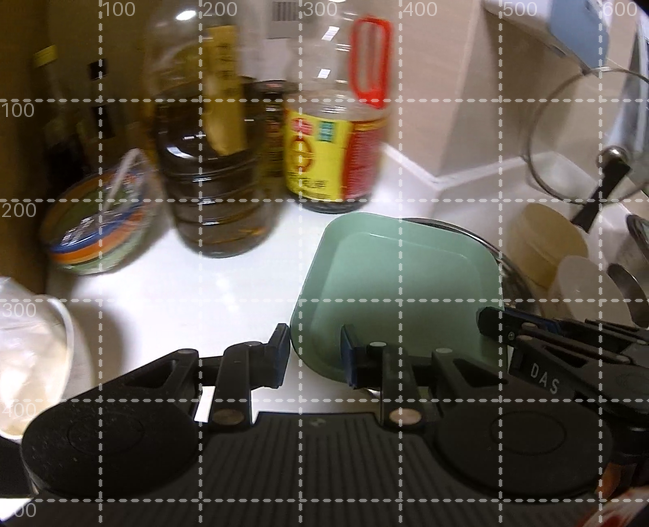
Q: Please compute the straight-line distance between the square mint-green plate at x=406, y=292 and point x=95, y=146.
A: 43.5 cm
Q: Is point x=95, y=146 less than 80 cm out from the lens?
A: Yep
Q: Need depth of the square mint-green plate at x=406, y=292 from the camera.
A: 19.0 cm
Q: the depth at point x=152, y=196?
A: 29.0 cm
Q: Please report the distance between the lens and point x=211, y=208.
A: 25.8 cm
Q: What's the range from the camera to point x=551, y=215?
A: 32.9 cm
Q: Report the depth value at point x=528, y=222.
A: 30.4 cm
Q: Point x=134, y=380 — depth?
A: 7.0 cm
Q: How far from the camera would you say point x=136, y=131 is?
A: 35.6 cm
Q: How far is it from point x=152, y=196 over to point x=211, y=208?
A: 9.4 cm
